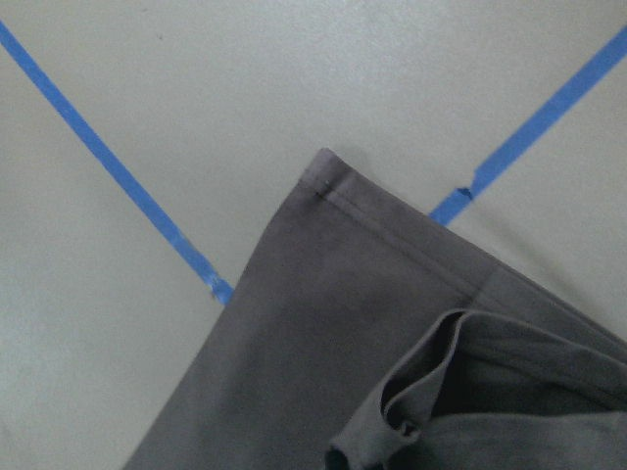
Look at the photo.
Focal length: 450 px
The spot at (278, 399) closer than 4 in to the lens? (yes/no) No
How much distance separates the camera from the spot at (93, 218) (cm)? 27.6
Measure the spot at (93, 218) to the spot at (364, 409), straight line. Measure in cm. 19.9
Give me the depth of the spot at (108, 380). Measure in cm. 27.0
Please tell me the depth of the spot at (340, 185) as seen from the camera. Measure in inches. 9.3
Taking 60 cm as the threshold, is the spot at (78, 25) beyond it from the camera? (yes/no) No
